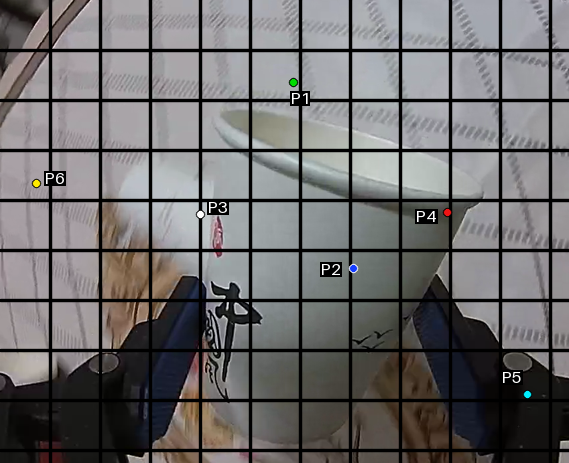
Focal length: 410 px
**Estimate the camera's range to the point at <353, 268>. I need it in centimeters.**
8.2 centimetres

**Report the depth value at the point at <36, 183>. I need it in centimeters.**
35.9 centimetres

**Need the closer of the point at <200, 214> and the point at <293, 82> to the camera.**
The point at <200, 214>

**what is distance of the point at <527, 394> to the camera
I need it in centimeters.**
6.3 centimetres

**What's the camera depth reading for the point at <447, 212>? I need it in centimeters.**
8.2 centimetres

